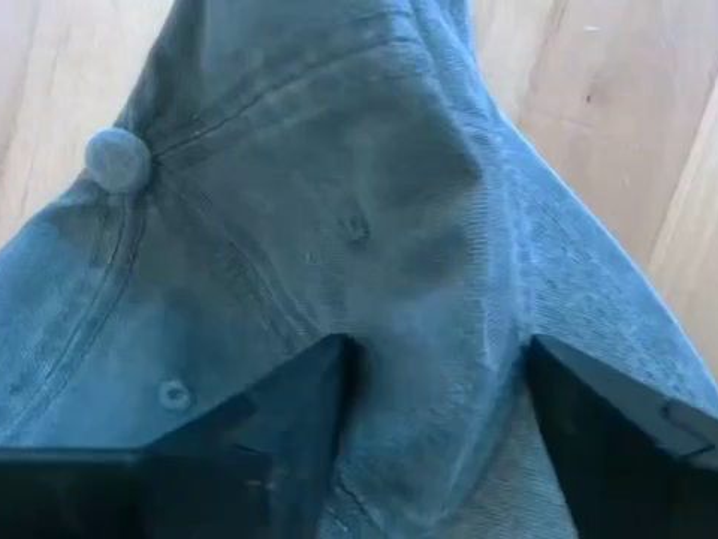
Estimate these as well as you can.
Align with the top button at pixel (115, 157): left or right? left
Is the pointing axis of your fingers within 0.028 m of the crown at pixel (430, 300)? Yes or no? yes
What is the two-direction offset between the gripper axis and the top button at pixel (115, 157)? left by 7.6 cm / up by 4.3 cm
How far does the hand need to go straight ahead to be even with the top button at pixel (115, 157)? 1.8 cm
